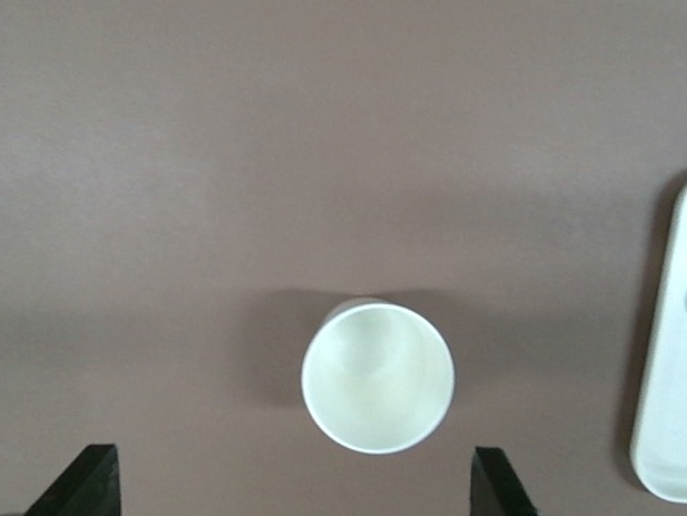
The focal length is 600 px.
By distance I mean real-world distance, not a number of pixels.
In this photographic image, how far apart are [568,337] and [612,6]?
0.210 metres

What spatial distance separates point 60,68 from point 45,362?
0.183 m

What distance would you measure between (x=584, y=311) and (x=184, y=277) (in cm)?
25.8

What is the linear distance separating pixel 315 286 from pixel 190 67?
15.5 cm

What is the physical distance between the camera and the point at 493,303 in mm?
387

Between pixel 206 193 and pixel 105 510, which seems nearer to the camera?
pixel 105 510

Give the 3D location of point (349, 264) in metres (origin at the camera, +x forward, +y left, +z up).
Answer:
(0.380, -0.004, -0.004)

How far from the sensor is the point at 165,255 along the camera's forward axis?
0.373 meters

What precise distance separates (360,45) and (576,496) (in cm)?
32.8

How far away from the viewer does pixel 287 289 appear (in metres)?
0.379

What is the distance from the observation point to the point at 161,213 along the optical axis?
37.0cm

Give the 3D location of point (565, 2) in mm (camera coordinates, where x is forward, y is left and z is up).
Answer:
(369, -137, 158)

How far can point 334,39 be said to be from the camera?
0.364 m

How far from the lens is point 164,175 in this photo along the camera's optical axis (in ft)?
1.206

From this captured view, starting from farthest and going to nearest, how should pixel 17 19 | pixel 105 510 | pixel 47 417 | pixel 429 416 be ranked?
pixel 47 417
pixel 17 19
pixel 429 416
pixel 105 510

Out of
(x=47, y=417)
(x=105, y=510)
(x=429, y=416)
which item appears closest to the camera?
(x=105, y=510)

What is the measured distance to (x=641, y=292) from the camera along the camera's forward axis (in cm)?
39.2

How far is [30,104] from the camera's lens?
1.177 ft

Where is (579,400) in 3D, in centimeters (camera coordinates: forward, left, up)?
(39.7, -15.6, -9.4)

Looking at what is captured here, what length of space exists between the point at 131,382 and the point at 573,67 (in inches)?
13.49

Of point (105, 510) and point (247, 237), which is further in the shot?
point (247, 237)

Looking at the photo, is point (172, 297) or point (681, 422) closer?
point (172, 297)

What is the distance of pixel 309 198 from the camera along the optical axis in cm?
37.4
